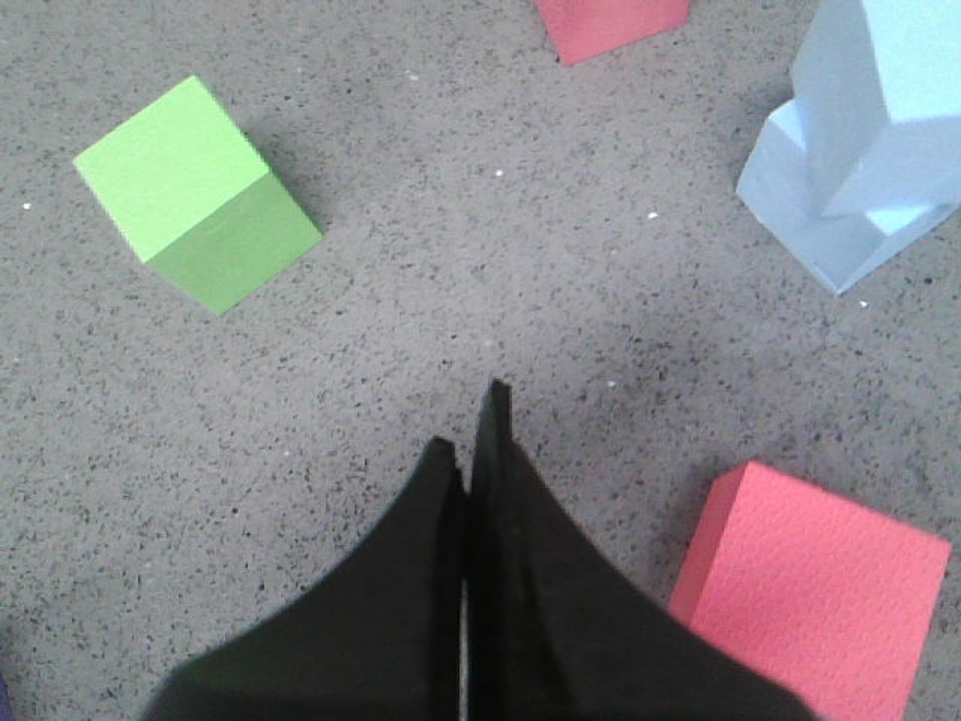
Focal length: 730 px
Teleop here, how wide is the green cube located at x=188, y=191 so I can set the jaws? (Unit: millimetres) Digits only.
59
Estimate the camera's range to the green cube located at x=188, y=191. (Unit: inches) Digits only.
11.2
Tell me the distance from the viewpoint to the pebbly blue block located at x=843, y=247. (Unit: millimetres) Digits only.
275
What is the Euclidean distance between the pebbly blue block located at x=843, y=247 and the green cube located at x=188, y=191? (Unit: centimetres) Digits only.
24.8
